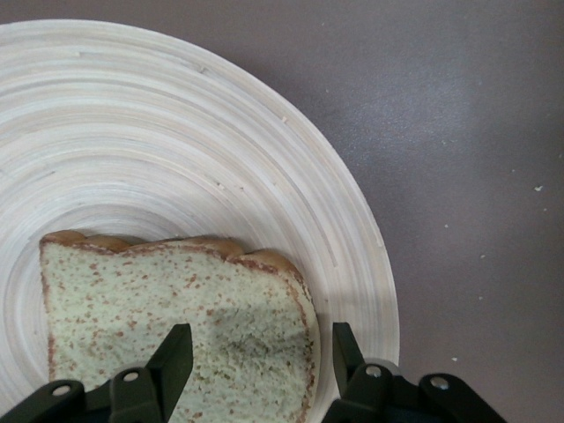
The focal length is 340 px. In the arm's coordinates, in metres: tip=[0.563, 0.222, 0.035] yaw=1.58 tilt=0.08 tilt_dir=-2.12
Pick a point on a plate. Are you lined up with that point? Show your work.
Plate: at (137, 137)
Where the gripper would land: (261, 337)
Offset right in the picture ~ -0.061 m
Offset up in the picture ~ 0.098 m
Picture right, in the arm's axes = (cos(yaw), sin(yaw)) = (cos(1.58), sin(1.58)) = (-0.009, 1.000)
Picture up, in the arm's axes = (-sin(yaw), cos(yaw)) = (-1.000, -0.009)
Move = offset right * picture right + offset up * picture up = -0.061 * (-0.009, 1.000) + 0.098 * (-1.000, -0.009) = (-0.097, -0.062) m
Goal = tip + move = (0.563, 0.222) + (-0.097, -0.062) = (0.466, 0.160) m
Length of the move = sqrt((-0.097)**2 + (-0.062)**2) = 0.115 m
Lined up (within 0.02 m)? 0.115 >= 0.02, so no
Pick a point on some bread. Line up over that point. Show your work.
Bread: at (116, 295)
Where the gripper would land: (261, 337)
Offset right in the picture ~ -0.076 m
Offset up in the picture ~ 0.018 m
Picture right, in the arm's axes = (cos(yaw), sin(yaw)) = (cos(1.58), sin(1.58)) = (-0.009, 1.000)
Picture up, in the arm's axes = (-sin(yaw), cos(yaw)) = (-1.000, -0.009)
Move = offset right * picture right + offset up * picture up = -0.076 * (-0.009, 1.000) + 0.018 * (-1.000, -0.009) = (-0.017, -0.076) m
Goal = tip + move = (0.563, 0.222) + (-0.017, -0.076) = (0.546, 0.146) m
Length of the move = sqrt((-0.017)**2 + (-0.076)**2) = 0.078 m
Lined up before moving (within 0.02 m)? 0.078 >= 0.02, so no
